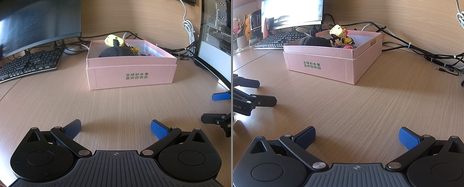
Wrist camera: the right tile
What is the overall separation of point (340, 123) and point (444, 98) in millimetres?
196

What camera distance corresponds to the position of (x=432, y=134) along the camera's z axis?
136 millimetres

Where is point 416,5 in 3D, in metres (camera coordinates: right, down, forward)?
(0.203, -0.280, 0.287)

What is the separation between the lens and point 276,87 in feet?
0.796

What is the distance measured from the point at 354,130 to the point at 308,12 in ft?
1.664

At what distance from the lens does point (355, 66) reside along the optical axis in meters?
0.217

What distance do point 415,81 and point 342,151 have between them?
202 millimetres

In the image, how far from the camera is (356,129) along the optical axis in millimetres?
155

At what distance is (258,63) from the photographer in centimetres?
38.6

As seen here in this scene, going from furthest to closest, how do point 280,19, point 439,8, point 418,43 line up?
point 280,19 > point 418,43 > point 439,8

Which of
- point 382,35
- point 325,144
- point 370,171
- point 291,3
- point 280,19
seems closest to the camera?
point 370,171

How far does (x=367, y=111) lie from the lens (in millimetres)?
179

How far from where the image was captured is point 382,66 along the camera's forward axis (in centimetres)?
29.3

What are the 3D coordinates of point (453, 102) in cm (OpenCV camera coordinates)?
(19.6, 1.5, 18.1)

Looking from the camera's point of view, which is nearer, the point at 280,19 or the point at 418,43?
the point at 418,43

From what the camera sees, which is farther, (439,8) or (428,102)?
(439,8)

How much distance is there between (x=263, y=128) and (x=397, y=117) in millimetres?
197

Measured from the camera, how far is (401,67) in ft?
0.958

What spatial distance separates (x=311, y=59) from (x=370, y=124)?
0.174m

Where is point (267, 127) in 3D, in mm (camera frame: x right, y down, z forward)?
(-122, 49, 159)

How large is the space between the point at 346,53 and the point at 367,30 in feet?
1.030

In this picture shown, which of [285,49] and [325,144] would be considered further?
[285,49]

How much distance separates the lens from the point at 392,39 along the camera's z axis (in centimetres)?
39.2
